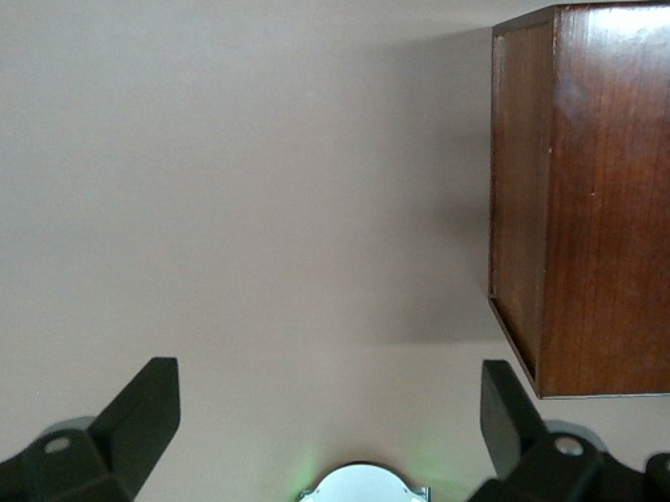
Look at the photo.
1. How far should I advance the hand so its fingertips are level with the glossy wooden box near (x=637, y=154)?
261 millimeters
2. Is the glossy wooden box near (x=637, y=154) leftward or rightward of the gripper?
right
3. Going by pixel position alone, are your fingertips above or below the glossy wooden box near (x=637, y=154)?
below
